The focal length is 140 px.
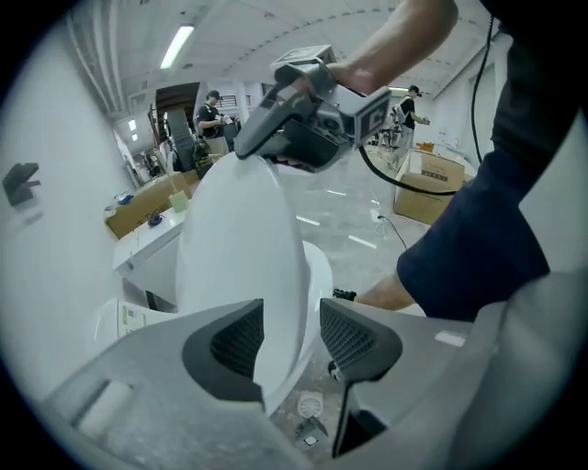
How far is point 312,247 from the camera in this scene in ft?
1.67

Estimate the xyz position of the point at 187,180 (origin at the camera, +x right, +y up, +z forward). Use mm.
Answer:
(-2891, 1418, 3154)

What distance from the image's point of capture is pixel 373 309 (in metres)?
0.08

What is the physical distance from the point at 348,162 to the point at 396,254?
2.71 metres

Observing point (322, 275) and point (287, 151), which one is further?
point (322, 275)

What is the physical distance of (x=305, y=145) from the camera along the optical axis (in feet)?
0.53

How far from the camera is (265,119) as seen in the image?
12.8 cm

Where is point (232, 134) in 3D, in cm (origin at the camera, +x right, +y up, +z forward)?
(-181.2, 293.5, 348.2)

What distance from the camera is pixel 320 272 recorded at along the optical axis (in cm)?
43.6

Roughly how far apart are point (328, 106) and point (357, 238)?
115.1cm

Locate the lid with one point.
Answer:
(239, 248)

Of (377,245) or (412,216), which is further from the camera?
(412,216)

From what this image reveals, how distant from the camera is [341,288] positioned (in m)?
0.81

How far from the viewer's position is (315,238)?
1175mm

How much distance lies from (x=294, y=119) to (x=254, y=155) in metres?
0.07

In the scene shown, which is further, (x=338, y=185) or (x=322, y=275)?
(x=338, y=185)

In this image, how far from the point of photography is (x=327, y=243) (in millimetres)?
1113

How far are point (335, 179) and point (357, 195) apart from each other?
0.62 metres
